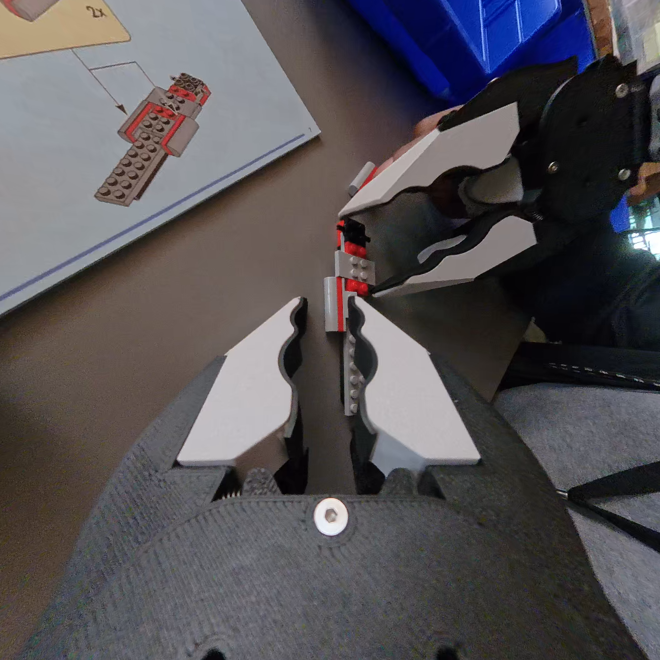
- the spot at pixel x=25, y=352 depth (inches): 3.4
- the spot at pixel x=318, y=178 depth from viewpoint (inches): 6.9
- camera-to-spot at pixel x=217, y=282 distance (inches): 5.0
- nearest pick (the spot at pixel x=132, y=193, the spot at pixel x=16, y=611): spot at pixel x=16, y=611
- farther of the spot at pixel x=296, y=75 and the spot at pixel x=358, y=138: spot at pixel x=358, y=138
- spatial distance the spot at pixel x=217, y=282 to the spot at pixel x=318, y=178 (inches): 3.9
